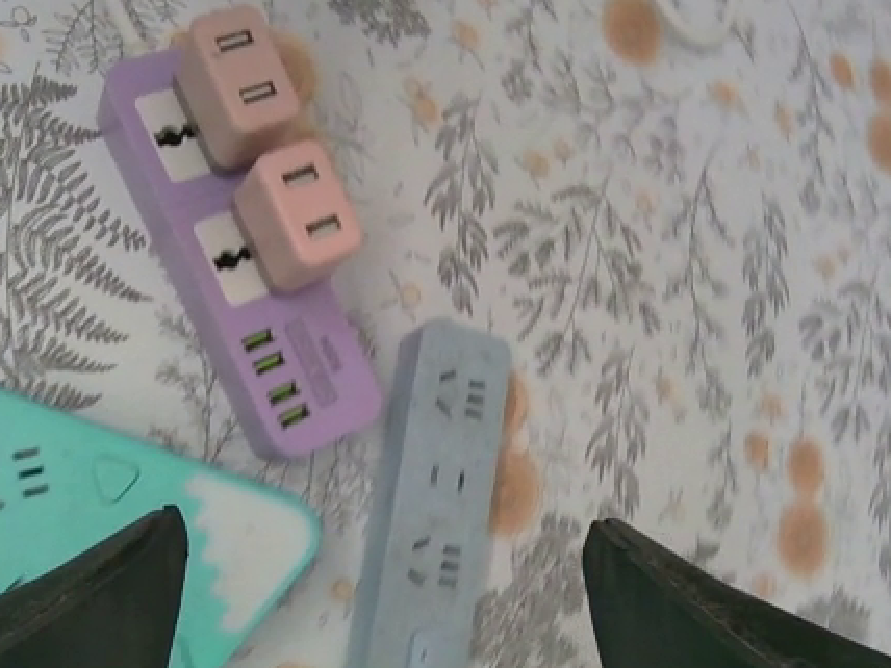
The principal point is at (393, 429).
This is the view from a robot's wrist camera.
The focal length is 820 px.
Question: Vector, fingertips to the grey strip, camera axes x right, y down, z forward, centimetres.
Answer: (1.6, 2.5, 18.1)

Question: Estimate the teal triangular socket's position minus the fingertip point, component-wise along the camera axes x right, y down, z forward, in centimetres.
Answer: (-10.3, 0.3, 12.2)

